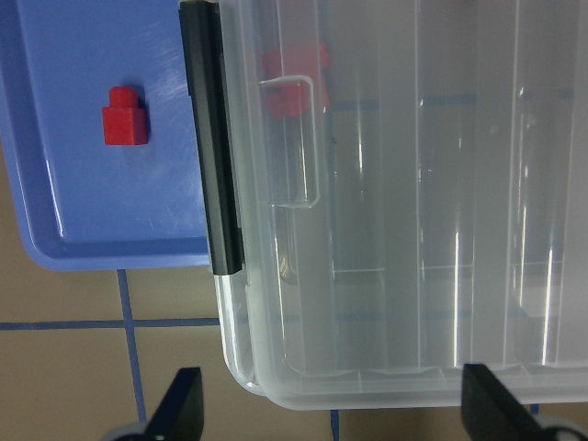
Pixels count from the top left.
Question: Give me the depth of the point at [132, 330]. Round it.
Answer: Somewhere near 51cm.

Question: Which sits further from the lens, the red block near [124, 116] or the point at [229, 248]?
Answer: The red block near [124, 116], by depth.

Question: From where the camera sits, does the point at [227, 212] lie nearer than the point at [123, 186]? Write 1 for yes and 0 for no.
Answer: 1

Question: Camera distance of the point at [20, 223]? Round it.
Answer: That's 45cm.

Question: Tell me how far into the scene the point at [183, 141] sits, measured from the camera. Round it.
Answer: It's 45cm away.

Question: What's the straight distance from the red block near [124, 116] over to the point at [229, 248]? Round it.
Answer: roughly 21cm

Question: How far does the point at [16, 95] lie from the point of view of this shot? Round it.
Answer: Somewhere near 43cm.

